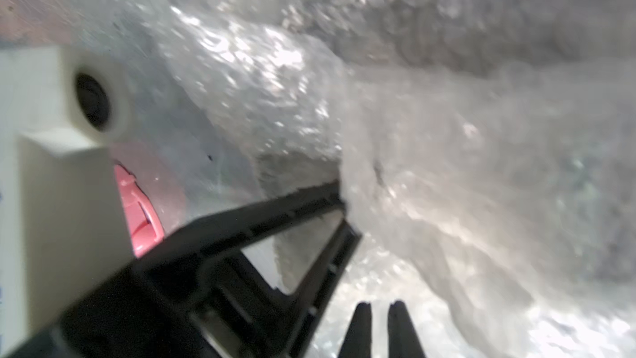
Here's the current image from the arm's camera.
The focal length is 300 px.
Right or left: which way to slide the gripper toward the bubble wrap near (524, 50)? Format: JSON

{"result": "right"}

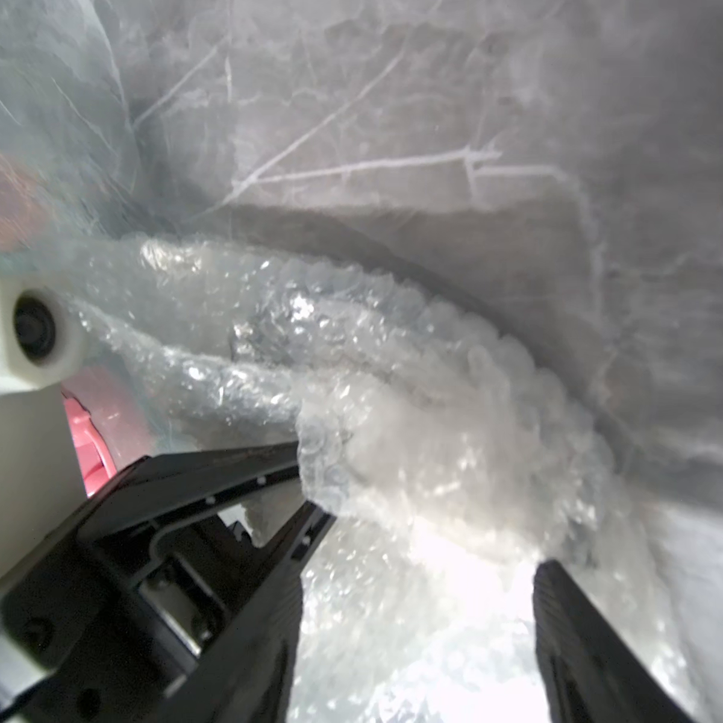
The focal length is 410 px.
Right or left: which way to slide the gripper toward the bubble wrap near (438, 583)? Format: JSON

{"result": "right"}

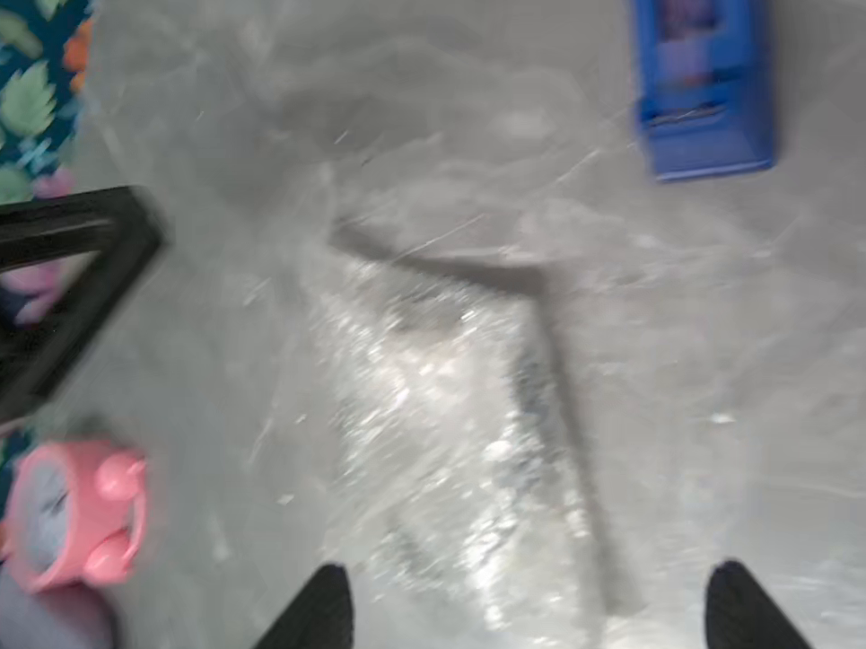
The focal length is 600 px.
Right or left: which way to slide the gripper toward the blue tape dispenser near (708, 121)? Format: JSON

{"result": "right"}

